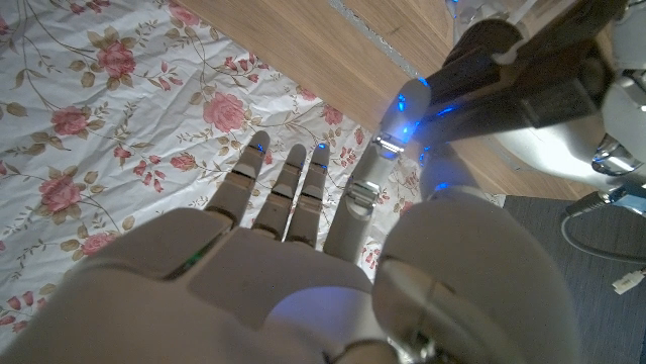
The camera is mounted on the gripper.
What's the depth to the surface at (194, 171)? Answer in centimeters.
47.8 cm

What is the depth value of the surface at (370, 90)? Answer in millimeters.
477 mm

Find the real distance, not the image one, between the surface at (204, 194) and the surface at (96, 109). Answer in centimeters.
22.2 cm

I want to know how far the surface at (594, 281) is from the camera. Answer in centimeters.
111.4 cm

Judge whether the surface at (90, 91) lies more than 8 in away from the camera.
yes

